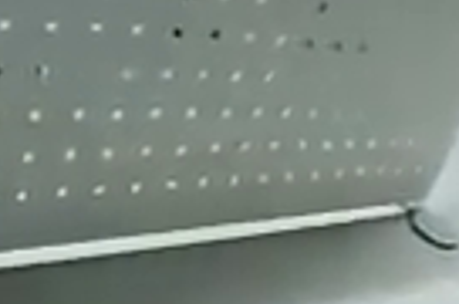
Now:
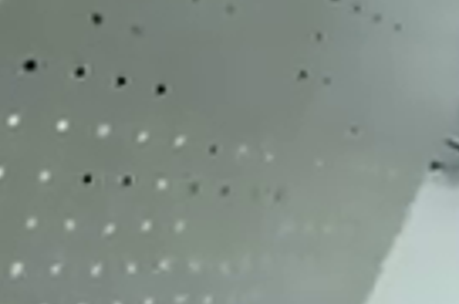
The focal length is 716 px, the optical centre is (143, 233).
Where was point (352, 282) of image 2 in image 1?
[442, 118]
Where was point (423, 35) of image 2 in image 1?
out of view
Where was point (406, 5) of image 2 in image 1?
out of view
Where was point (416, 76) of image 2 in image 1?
out of view
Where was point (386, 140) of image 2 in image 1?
out of view
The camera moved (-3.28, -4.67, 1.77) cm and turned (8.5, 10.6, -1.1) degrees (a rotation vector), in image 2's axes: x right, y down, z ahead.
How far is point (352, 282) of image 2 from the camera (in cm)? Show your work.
Match in image 1: (442, 118)
Lens distortion: too large to triangulate
Estimated depth ≈ 58.3 cm
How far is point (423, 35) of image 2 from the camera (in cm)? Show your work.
Match in image 1: out of view, so can't triangulate
Estimated depth ≈ 46.7 cm
